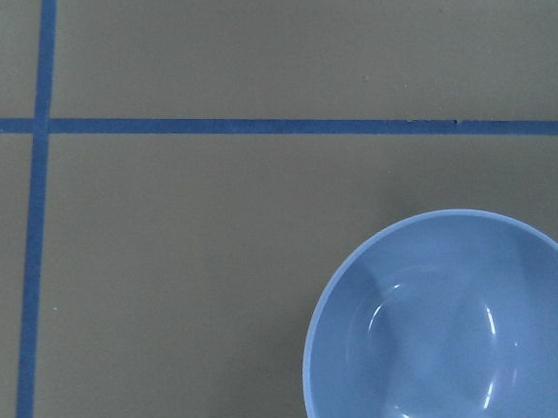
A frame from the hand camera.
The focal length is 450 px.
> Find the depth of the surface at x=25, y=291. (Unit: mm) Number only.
278
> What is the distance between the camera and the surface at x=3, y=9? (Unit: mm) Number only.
294
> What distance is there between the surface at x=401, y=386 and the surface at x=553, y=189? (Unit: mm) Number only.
161
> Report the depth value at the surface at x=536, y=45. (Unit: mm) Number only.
299
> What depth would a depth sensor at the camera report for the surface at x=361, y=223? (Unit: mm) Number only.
286
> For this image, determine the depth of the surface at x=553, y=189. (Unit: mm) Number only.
290
